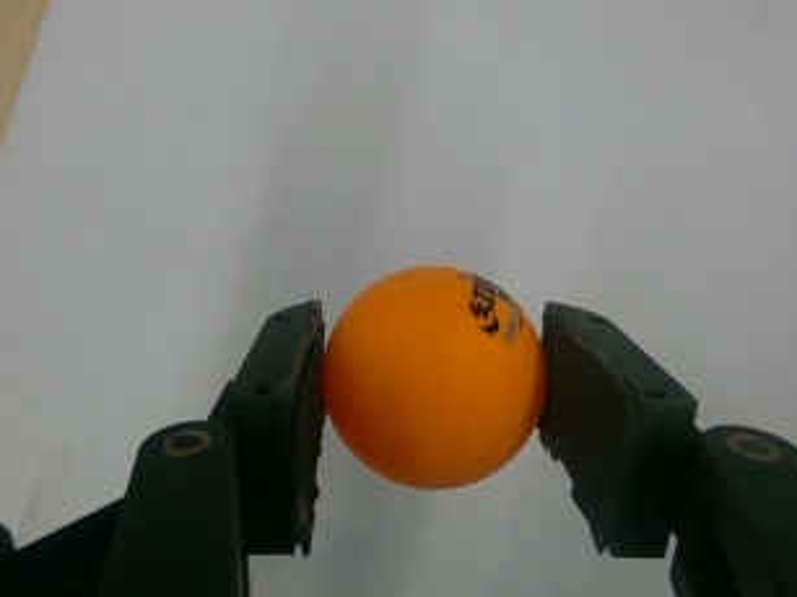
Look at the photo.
The estimated width of the orange ball is 3.4 centimeters.
The orange ball has a depth from the camera of 8.0 centimeters.
